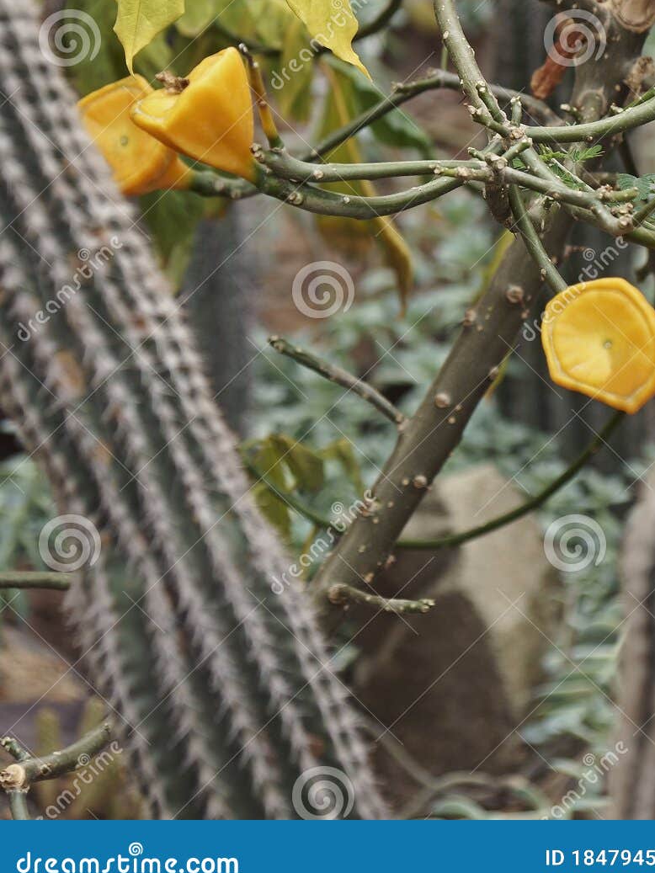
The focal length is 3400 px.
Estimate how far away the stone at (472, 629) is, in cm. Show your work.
Endpoints: (507, 479), (398, 810)
True size ≈ 27.2 cm
Apparent size = √((507 − 398)² + (810 − 479)²) = 348 px
Distance = focal length × true size / apparent size = 3400 × 27.2 / 348 = 265.7 cm
